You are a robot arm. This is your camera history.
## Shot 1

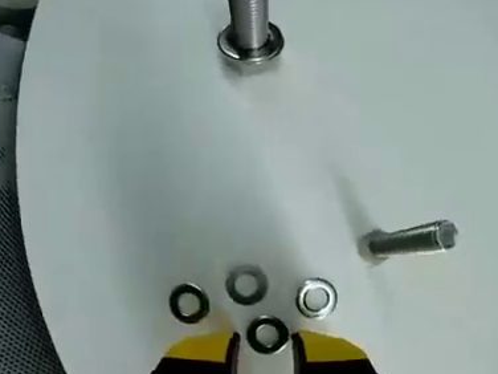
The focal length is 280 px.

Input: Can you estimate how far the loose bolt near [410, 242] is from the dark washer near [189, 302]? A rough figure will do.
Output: 10 cm
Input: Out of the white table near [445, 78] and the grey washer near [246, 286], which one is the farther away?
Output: the white table
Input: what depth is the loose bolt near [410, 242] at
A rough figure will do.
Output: 8 cm
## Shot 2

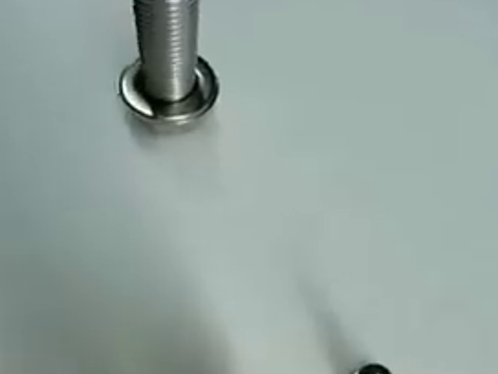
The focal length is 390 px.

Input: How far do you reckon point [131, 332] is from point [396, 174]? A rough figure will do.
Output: 13 cm
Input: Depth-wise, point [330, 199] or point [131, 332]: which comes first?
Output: point [131, 332]
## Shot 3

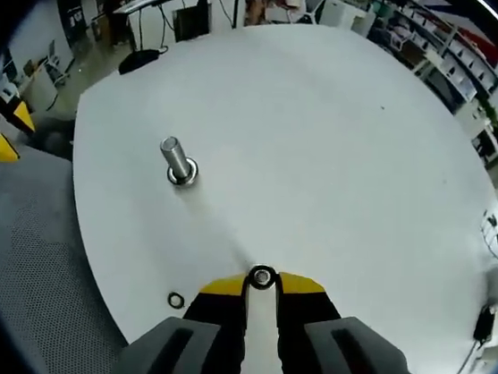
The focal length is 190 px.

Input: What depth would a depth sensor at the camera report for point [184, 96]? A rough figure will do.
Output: 29 cm
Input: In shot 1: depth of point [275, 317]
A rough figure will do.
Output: 12 cm
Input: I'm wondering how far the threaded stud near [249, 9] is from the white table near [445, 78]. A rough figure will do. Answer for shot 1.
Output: 14 cm
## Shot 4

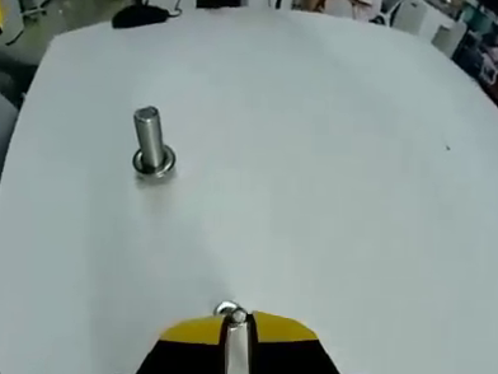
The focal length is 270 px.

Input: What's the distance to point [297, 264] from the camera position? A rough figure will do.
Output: 20 cm
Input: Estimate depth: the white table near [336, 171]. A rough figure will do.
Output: 27 cm
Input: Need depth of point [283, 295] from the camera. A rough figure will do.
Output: 19 cm
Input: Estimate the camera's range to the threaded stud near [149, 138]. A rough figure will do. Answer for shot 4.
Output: 19 cm
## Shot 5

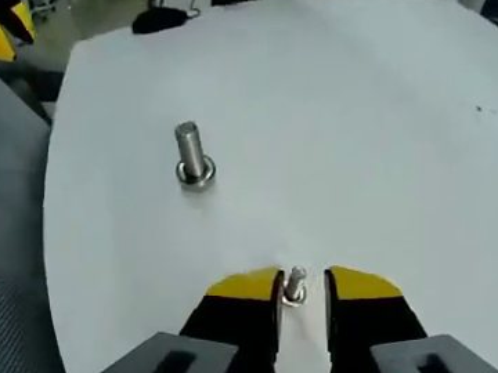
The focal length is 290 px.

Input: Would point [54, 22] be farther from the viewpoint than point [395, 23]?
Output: yes
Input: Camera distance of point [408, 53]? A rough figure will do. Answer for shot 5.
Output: 43 cm
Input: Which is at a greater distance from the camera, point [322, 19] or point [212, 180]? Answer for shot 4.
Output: point [322, 19]
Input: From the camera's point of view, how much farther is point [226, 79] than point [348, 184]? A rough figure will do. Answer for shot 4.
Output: 7 cm
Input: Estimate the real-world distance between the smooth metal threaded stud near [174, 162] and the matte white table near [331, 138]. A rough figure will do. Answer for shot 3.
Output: 22 cm
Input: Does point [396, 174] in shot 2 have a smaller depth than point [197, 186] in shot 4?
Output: yes
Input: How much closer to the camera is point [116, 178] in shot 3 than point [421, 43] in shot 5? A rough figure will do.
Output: 24 cm
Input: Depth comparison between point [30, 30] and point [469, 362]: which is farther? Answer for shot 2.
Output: point [30, 30]
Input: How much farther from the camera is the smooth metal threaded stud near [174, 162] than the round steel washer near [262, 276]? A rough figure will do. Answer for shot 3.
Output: 5 cm
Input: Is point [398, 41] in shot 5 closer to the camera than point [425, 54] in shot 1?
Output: no
